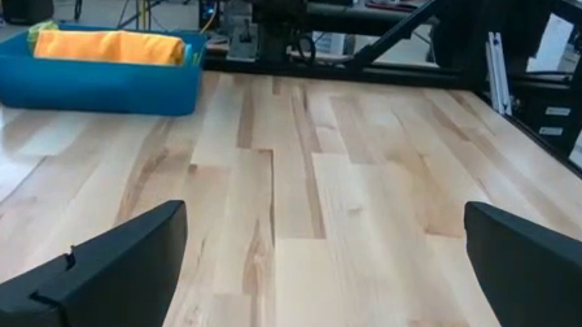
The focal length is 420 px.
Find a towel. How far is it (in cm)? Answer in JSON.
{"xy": [101, 46], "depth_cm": 56.8}
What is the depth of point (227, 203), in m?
0.38
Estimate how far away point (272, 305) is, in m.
0.29
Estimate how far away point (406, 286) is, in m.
0.32
